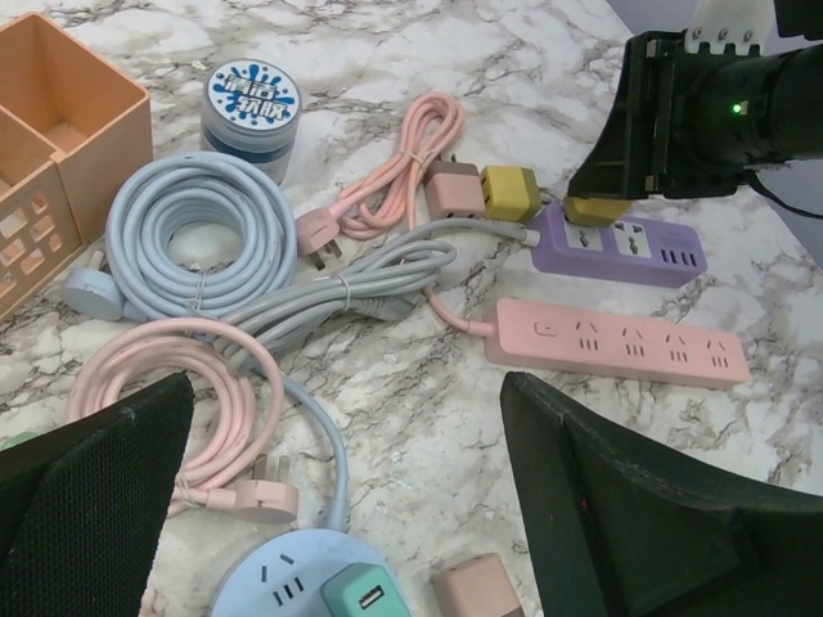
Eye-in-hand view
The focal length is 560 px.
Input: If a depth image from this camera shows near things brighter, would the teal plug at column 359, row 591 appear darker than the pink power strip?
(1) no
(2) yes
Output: (1) no
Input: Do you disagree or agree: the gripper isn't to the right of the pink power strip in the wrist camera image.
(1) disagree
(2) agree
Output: (2) agree
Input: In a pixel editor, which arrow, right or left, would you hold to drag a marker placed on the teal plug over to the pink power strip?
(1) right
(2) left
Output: (1) right
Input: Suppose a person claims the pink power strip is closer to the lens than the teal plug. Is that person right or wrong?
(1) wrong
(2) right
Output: (1) wrong
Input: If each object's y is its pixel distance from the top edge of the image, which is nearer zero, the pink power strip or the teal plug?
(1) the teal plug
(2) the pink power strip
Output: (2) the pink power strip
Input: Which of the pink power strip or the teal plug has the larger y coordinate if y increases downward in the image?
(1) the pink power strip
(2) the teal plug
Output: (2) the teal plug
